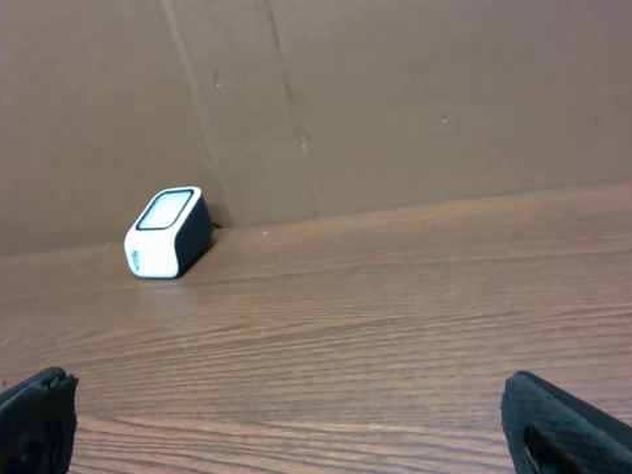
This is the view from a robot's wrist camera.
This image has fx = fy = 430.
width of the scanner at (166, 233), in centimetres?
14.3
